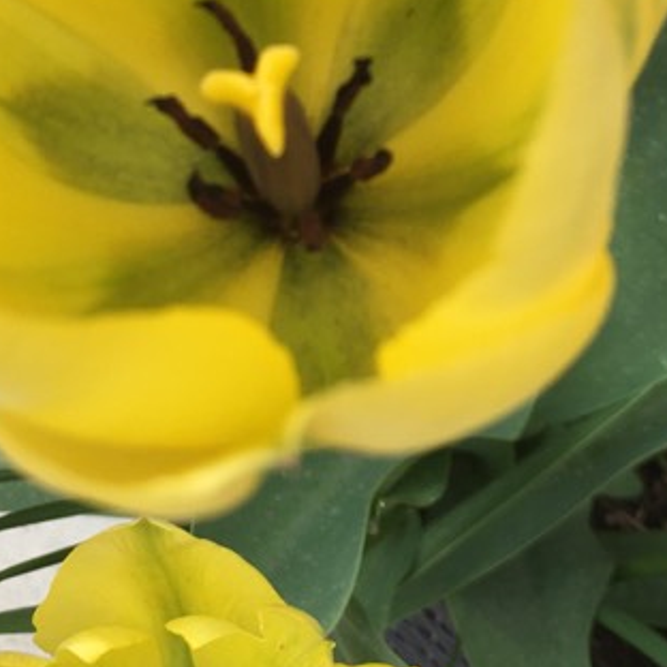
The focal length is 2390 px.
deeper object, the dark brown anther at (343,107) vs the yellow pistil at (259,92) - The dark brown anther
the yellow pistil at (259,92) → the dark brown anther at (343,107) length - 0.03 m
